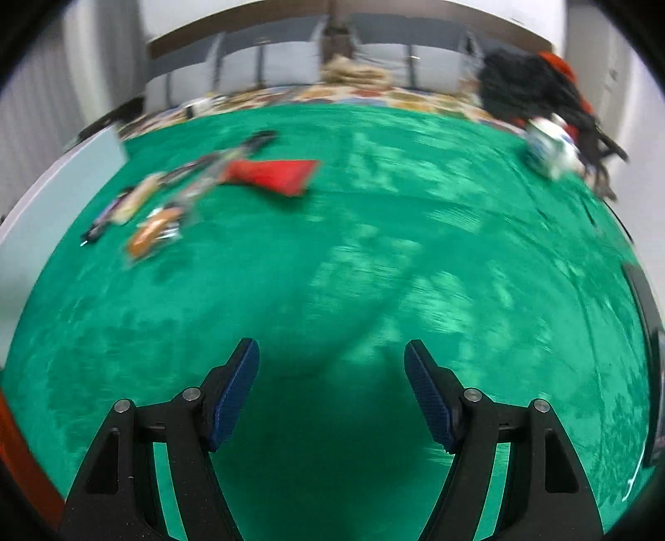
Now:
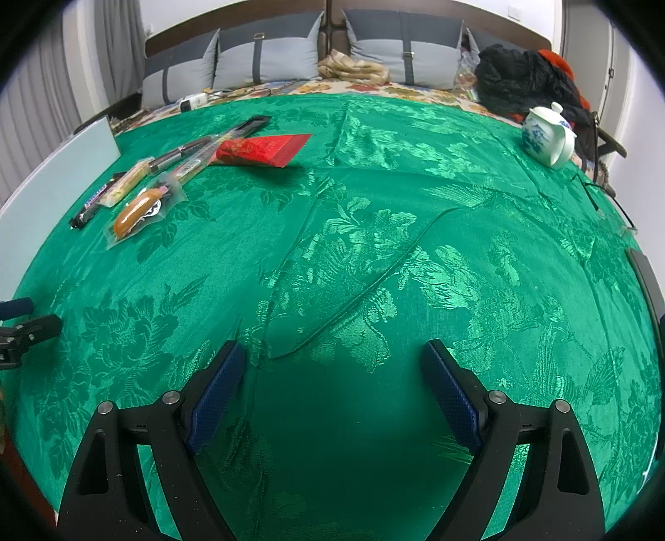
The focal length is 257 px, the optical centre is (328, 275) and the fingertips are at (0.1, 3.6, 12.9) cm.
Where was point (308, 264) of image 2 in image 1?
[317, 292]
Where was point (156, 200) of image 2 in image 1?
[170, 222]
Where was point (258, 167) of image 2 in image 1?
[268, 191]
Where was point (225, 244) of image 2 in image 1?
[240, 271]
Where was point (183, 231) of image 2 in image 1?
[199, 255]
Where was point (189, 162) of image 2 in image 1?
[199, 180]
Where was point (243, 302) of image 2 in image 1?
[260, 327]
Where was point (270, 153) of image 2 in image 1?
[280, 180]
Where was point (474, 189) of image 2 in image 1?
[474, 212]
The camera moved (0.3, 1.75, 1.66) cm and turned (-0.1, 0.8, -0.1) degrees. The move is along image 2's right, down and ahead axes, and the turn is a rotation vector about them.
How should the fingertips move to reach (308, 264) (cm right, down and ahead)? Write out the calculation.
Match in image 1: (317, 292)
Lens distortion: small
With the camera's turn undone = (317, 292) rotated by (0.1, -0.8, 0.1) degrees = (313, 292)
Shift in y = 292 - 264 = 28 px
Pixels from centre = 292 - 275 = 17 px
Depth = (focal length * move down - pixels from centre * move ahead) / shift = (257 * 1.75 - 17 * 1.66) / 28 = (449.75 - 28.22) / 28 = 421.53 / 28 = 15.1 cm
Right of the camera = (x - centre x) * depth / focal length = (308 - 328) * 15.1 / 257 = -1.2 cm
Down from the camera = (y - centre y) * depth / focal length = (264 - 275) * 15.1 / 257 = -0.6 cm
Offset = (right, down, depth) - fingertips = (-1.2, -0.6, 15.1) - (0.1, 3.6, 12.9) = (-1.3, -4.2, 2.2) cm
Is that point where the fingertips would close? no
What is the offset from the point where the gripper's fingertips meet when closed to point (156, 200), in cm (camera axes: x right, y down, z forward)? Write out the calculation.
Match in image 1: (170, 222)
Lens distortion: too large to triangulate
Depth by eye ≈ 19.0 cm
Right of the camera ≈ -15.9 cm
Down from the camera ≈ -6.9 cm
Offset = (right, down, depth) - fingertips = (-15.9, -6.9, 19.0) - (0.1, 3.6, 12.9) = (-16.0, -10.5, 6.1) cm
Is that point where the fingertips would close? no
